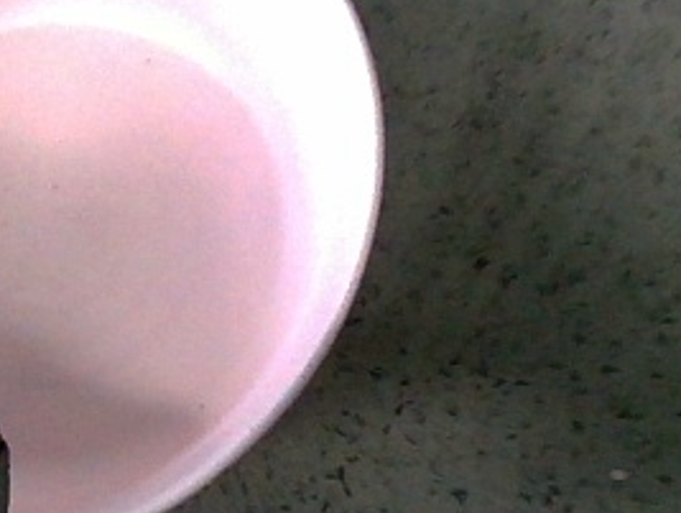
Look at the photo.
distance pixel (243, 164) to pixel (337, 509) (millimetres)	61
distance pixel (404, 468) to pixel (587, 136) (millimetres)	67
distance pixel (80, 417) to pixel (26, 243) (millimetres)	32
depth at pixel (243, 164) (millimetres)	179
pixel (26, 243) camera range (millimetres)	176
measured depth of pixel (80, 417) (millimetres)	168
pixel (587, 136) observed depth (millimetres)	181
